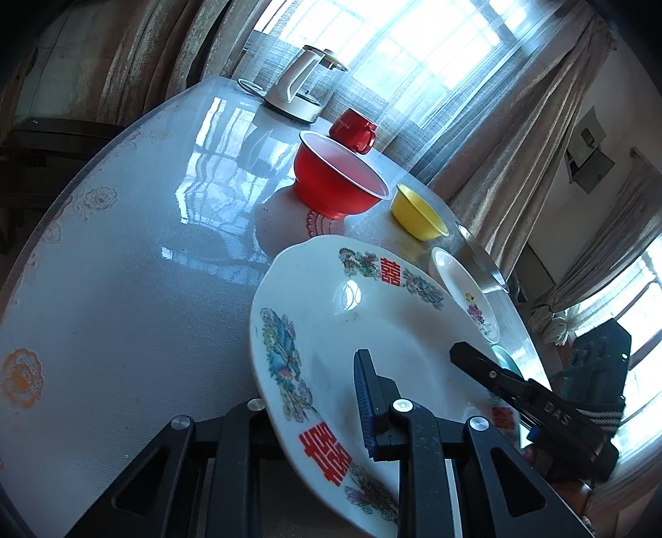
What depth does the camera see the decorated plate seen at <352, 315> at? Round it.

17 cm

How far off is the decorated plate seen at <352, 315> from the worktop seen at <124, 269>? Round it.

15 cm

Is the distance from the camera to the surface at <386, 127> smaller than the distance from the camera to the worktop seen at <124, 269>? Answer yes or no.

No

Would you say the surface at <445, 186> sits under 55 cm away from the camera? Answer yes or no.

No

